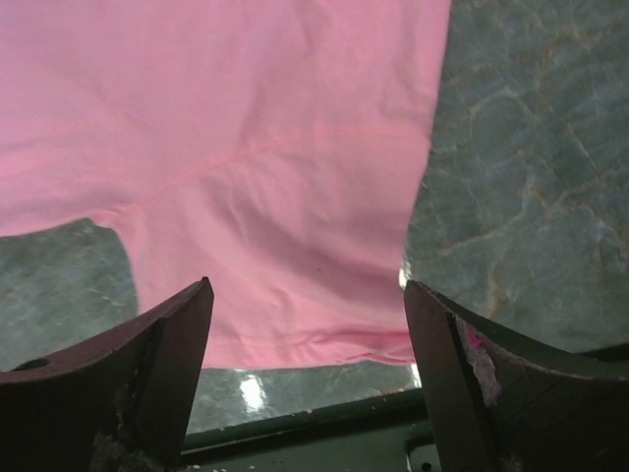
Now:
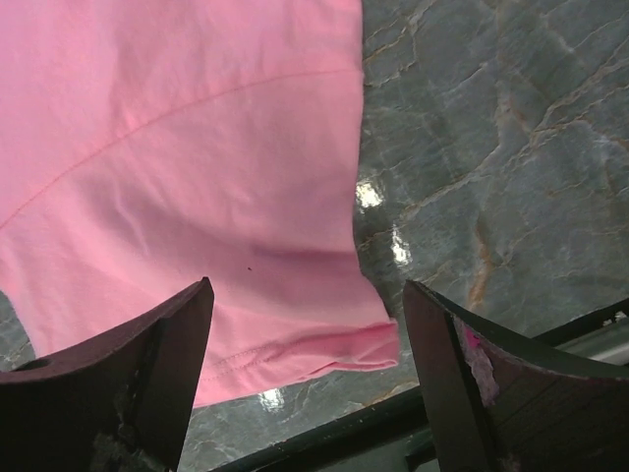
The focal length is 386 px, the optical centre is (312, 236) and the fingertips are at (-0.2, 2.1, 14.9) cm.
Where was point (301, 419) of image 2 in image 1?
[329, 395]
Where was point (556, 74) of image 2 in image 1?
[573, 169]
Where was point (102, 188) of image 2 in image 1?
[221, 189]
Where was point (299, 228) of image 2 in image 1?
[360, 247]
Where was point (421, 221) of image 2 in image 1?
[452, 259]
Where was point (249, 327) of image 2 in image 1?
[306, 314]
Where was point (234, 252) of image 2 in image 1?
[309, 255]
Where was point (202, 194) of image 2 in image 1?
[293, 207]
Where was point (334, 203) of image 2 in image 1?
[390, 232]
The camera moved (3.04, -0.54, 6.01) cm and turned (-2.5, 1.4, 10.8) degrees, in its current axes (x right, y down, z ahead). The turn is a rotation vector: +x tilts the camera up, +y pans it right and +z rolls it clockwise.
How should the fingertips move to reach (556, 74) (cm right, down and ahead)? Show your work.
Same point in image 1: (573, 169)
Lens distortion: small
Corrected for the turn = (573, 169) rotated by (2.5, -1.4, -10.8) degrees = (544, 106)
Parallax in y = 106 - 74 = 32 px
Pixels from centre = 106 - 236 = -130 px
Depth = (focal length * move down - pixels from centre * move ahead) / parallax = (386 * (-0.54) - (-130) * 6.01) / 32 = (-208.44 - (-781.3)) / 32 = 572.86 / 32 = 17.9 cm
Right of the camera ≈ 11.5 cm
Down from the camera ≈ -7.7 cm
From the fingertips = (right, down, depth) - fingertips = (11.5, -7.7, 17.9) - (-0.2, 2.1, 14.9) = (11.7, -9.8, 3.0) cm
Would closing now pinch that exact spot? no
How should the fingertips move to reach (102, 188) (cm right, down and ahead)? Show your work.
Same point in image 1: (221, 189)
Lens distortion: small
Corrected for the turn = (221, 189) rotated by (2.5, -1.4, -10.8) degrees = (202, 191)
Parallax in x = 202 - 102 = 100 px
Pixels from centre = 202 - 312 = -110 px
Depth = (focal length * move right - pixels from centre * move ahead) / parallax = (386 * 3.04 - (-110) * 6.01) / 100 = (1173.44 - (-661.1)) / 100 = 1834.54 / 100 = 18.3 cm
Right of the camera = (x - centre x) * depth / focal length = (102 - 312) * 18.3 / 386 = -10.0 cm
Down from the camera = (y - centre y) * depth / focal length = (188 - 236) * 18.3 / 386 = -2.3 cm
From the fingertips = (right, down, depth) - fingertips = (-10.0, -2.3, 18.3) - (-0.2, 2.1, 14.9) = (-9.8, -4.4, 3.4) cm
Would closing now pinch that exact spot? no
